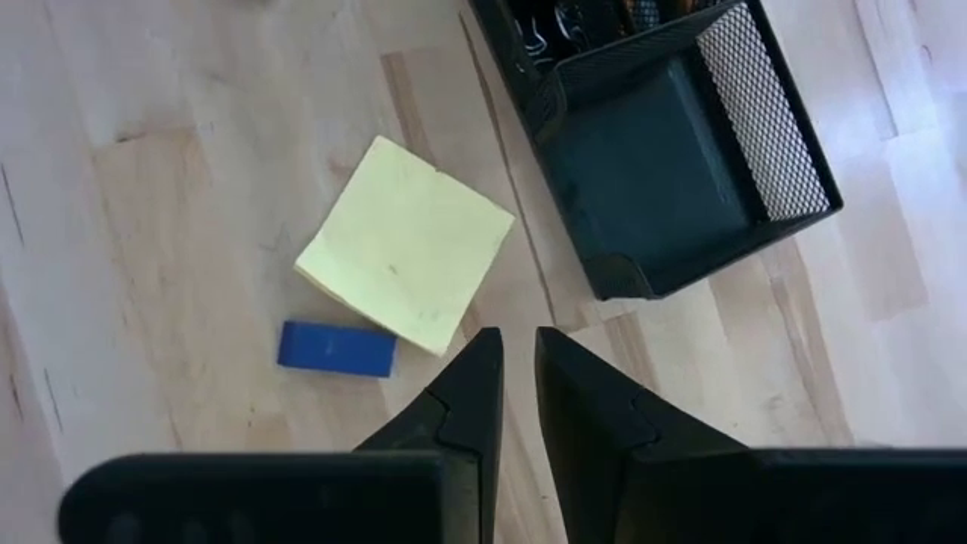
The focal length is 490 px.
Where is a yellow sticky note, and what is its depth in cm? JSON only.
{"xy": [401, 251], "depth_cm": 22.8}
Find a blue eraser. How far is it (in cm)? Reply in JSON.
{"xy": [327, 348], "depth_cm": 21.5}
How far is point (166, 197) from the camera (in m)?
0.214
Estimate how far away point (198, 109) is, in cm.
21.9
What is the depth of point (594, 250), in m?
0.242
